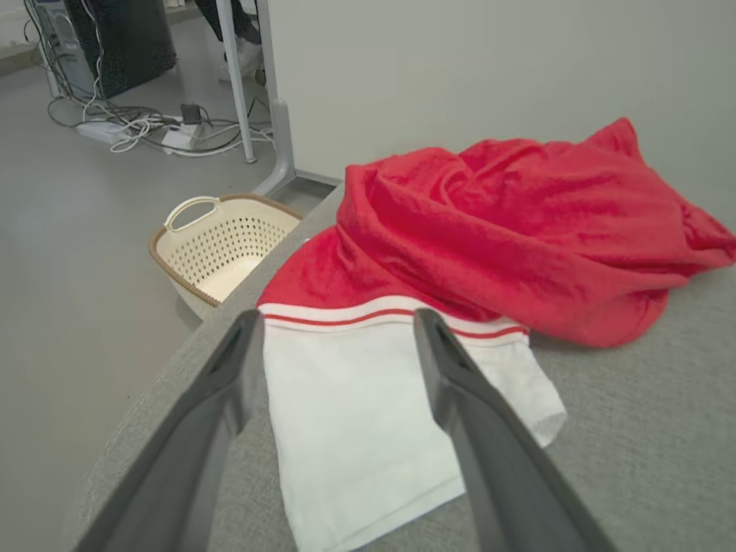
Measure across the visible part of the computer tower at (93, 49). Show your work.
True size ≈ 54.0 cm
Opposite edges: (47, 49), (173, 49)
Size in pixels = 173 − 47 = 126 px
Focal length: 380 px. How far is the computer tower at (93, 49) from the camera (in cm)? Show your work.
Distance from the camera = focal length × true size / size in pixels = 380 × 54.0 / 126 = 162.9 cm
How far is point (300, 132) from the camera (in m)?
0.86
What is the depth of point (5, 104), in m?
1.54
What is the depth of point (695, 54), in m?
0.48
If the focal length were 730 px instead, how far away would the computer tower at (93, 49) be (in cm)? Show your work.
Distance from the camera = focal length × true size / size in pixels = 730 × 54.0 / 126 = 312.9 cm
